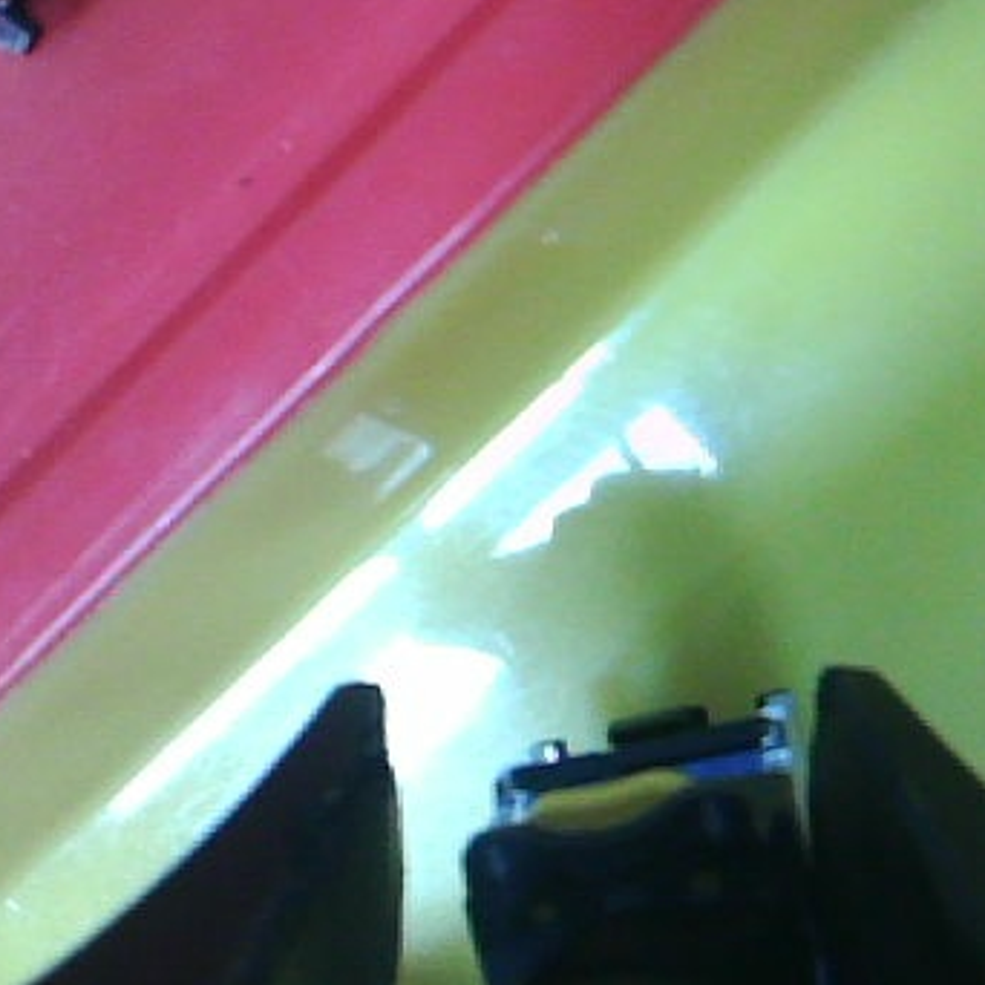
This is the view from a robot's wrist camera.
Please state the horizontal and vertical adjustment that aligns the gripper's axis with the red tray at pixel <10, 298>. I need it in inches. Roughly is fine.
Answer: Left by 3 inches and up by 1 inch
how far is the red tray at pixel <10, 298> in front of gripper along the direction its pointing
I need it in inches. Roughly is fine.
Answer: ~3 inches
